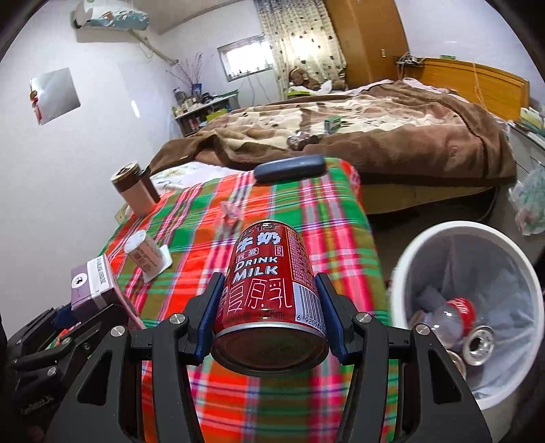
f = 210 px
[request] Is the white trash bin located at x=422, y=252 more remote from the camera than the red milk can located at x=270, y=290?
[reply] Yes.
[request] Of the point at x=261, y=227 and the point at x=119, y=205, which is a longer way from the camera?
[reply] point at x=119, y=205
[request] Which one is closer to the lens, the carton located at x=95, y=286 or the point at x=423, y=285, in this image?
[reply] carton located at x=95, y=286
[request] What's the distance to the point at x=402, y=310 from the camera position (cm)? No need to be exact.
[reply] 15
